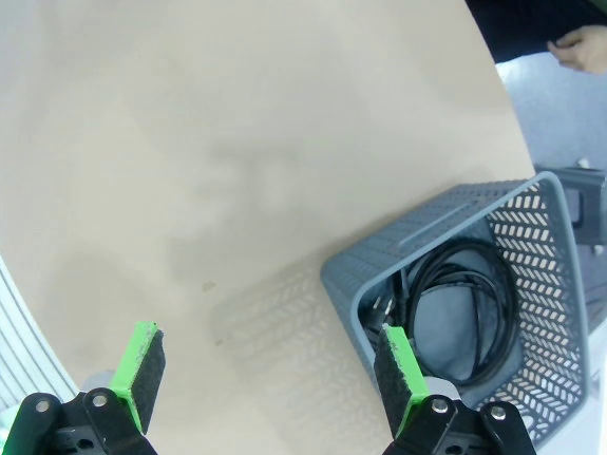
Prompt: What's the distance from my viewpoint to point 402,377? Round it.
Response: 10 centimetres

Prompt: how far away is point 22,363 from the camera in this shot
Round it.
Response: 32 centimetres

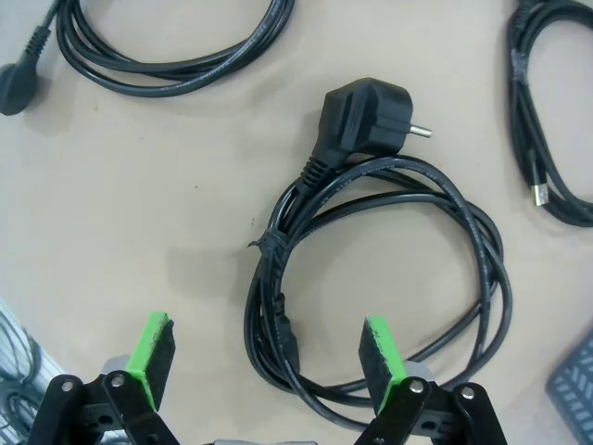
Prompt: What's the distance from my viewpoint to the big plug @ 363,113? Round it.
Response: 14 centimetres

Prompt: how far away is point 178,315 from the camera in this shot
Round it.
Response: 21 centimetres

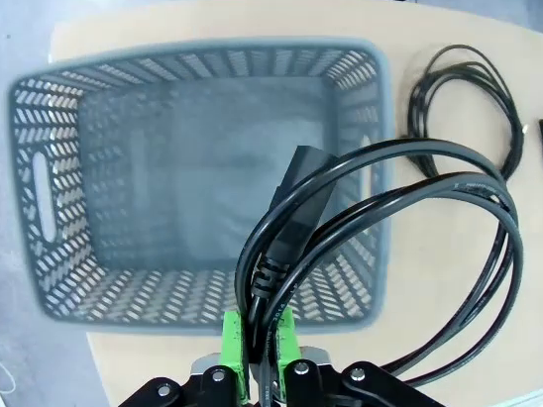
Prompt: What's the distance from my viewpoint to the empty basket @ 63,177? Round it.
Response: 32 centimetres

Prompt: how far away is the coil @ 389,202 from the camera in this shot
Round it.
Response: 12 centimetres

